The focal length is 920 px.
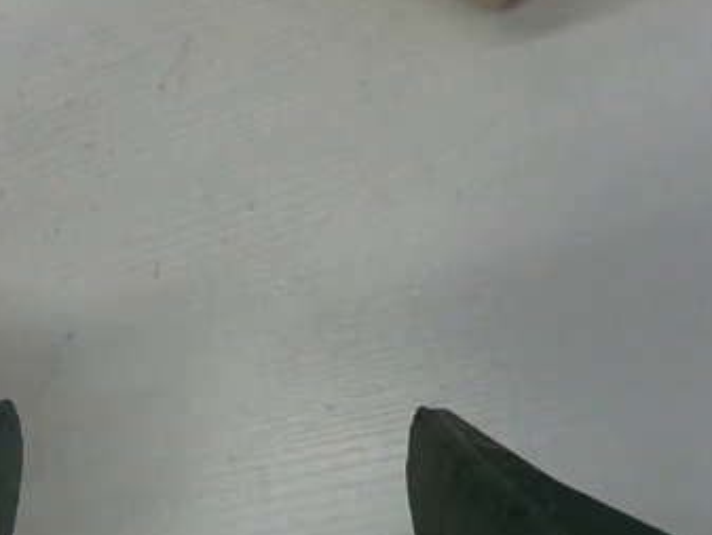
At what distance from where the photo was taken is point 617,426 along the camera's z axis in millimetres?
267

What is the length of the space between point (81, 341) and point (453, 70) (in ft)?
0.50

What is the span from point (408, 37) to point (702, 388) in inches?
5.61

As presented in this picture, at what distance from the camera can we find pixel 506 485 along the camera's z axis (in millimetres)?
107

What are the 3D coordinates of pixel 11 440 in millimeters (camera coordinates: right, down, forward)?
(-55, 27, 139)

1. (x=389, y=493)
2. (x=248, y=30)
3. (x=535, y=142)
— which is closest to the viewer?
(x=389, y=493)

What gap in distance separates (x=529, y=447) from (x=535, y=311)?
0.04 metres

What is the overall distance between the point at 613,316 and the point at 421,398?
2.35 inches

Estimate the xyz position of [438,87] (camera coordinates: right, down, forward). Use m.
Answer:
(0.025, -0.058, 0.306)

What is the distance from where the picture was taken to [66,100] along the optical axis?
13.05 inches

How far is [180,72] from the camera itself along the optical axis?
326 millimetres

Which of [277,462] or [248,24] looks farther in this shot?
[248,24]

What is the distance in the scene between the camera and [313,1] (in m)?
0.32

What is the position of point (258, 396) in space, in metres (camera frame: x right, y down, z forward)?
(-0.031, 0.041, 0.287)

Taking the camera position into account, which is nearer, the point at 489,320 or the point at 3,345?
the point at 489,320

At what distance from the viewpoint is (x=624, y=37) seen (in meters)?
0.30

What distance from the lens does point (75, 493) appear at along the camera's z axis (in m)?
0.29

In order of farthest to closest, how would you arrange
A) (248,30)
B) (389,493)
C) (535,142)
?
1. (248,30)
2. (535,142)
3. (389,493)

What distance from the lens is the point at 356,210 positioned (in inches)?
11.76

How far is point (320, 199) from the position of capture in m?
0.30

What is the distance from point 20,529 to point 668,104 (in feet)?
0.80

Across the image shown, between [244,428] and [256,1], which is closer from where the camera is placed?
[244,428]

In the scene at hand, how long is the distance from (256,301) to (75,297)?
2.59 inches
